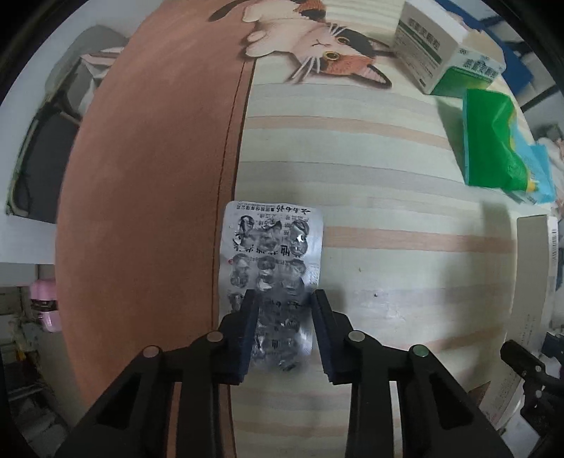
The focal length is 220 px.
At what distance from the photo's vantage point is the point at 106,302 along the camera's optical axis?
0.453ft

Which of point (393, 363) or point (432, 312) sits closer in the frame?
point (393, 363)

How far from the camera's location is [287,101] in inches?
5.53

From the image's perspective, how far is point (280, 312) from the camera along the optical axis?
0.401 feet

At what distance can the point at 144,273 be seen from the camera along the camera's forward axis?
0.137 metres

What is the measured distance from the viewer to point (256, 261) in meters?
0.125

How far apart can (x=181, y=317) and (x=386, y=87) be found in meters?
0.247

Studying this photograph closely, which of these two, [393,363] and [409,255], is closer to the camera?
[393,363]

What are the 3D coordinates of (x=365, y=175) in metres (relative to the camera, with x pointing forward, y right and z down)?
(0.134, 0.055, -0.044)

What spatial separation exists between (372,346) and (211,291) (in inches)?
4.07

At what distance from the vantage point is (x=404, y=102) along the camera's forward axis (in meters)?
0.136

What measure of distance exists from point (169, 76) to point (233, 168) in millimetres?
148

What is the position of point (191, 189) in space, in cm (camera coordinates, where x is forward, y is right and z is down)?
(13.9, -6.5, -3.6)

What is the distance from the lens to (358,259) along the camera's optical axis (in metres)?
0.132

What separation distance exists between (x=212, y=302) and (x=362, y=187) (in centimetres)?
12.5

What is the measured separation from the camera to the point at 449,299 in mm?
126

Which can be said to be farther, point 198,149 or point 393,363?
point 198,149
